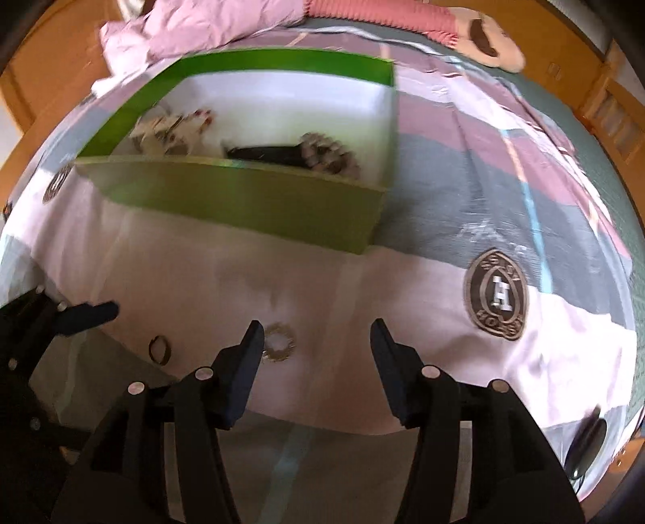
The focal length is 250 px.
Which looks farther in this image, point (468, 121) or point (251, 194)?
point (468, 121)

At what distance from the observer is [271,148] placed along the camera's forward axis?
19.2cm

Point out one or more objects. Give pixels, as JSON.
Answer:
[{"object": "striped plush toy", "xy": [443, 24]}, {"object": "toothed ring", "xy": [278, 343]}, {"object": "plain ring", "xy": [159, 350]}]

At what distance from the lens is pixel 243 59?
211mm

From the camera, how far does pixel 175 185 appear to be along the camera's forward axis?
0.467ft

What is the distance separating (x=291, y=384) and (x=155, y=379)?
9.9 cm

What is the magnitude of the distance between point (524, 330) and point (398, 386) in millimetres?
165

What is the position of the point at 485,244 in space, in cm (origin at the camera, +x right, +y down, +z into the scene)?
(14.6, -1.6, 18.3)

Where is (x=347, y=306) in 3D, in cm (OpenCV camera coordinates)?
(1.9, 2.9, 16.1)

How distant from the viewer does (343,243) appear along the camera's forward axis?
16.6 centimetres

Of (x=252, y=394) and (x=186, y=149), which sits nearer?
(x=252, y=394)

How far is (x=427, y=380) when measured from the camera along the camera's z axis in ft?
0.23

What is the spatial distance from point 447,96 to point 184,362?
47.3cm

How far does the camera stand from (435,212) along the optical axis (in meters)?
0.19

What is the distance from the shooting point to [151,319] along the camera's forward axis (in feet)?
0.49

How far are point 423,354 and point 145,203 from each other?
253 millimetres

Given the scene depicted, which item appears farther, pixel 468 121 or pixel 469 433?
pixel 468 121

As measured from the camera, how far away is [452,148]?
0.23 metres
